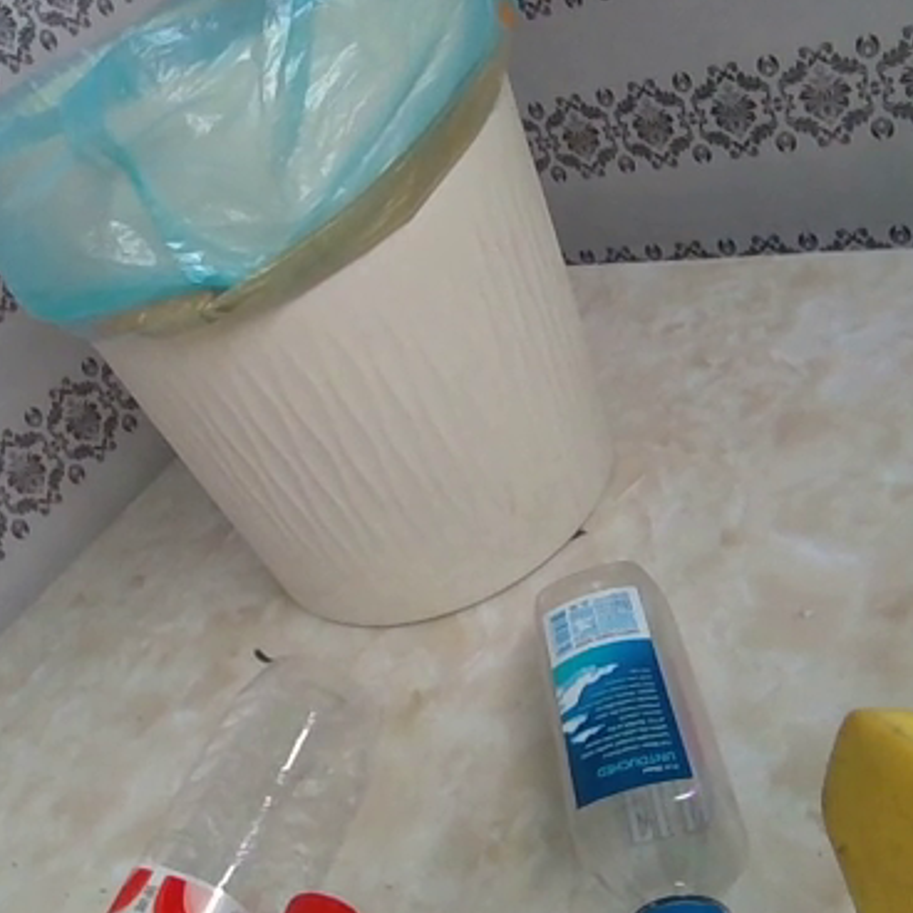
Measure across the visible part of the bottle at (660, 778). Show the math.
Physical size ≈ 5.5 cm
Opposite edges: (569, 804), (722, 762)
Size in pixels = √((722 − 569)² + (804 − 762)²) = 159 px
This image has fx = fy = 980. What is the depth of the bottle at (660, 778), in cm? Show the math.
Depth = focal length × physical size ÷ size in pixels = 980 × 5.5 ÷ 159 = 33.9 cm
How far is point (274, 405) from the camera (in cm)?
42.3
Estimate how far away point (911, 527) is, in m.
0.42
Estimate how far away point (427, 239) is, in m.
0.40
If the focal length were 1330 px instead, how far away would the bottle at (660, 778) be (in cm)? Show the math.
Depth = focal length × physical size ÷ size in pixels = 1330 × 5.5 ÷ 159 = 46.0 cm
